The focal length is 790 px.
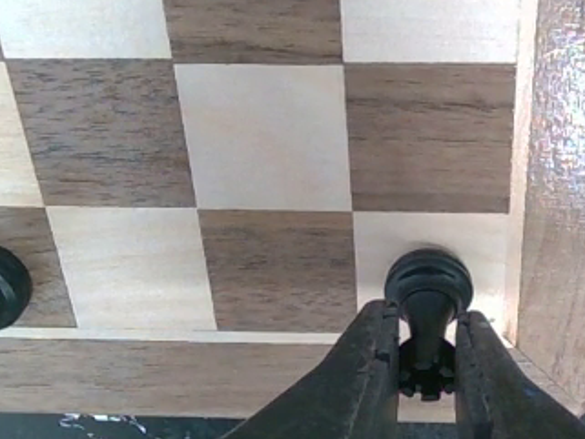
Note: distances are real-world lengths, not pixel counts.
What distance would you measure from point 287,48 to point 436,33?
0.026 meters

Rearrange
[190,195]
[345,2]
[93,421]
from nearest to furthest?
[345,2] → [190,195] → [93,421]

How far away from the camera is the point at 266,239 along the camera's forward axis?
0.162m

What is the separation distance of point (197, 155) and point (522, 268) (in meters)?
0.067

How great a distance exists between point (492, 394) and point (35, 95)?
10.3cm

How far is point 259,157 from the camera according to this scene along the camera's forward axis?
0.153m

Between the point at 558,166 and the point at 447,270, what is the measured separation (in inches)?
1.19

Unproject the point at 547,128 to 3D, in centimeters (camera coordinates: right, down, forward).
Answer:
(4.7, -1.7, 13.9)

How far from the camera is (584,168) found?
14.2 cm

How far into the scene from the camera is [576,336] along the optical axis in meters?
0.160

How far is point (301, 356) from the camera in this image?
175mm

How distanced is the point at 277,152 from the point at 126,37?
0.108 ft

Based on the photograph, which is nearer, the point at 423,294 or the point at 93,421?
the point at 423,294

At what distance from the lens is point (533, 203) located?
147 millimetres

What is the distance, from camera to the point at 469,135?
0.143 m

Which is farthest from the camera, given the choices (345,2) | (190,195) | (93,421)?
(93,421)

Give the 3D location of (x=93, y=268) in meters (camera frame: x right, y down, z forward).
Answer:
(-0.040, 0.010, 0.173)

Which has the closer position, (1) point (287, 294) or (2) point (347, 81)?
(2) point (347, 81)

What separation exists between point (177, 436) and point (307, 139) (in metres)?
0.114

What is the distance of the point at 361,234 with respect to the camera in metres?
0.157

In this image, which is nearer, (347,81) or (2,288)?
(347,81)

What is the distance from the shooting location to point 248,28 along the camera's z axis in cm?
14.1

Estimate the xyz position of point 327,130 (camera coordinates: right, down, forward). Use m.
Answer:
(0.007, -0.017, 0.148)
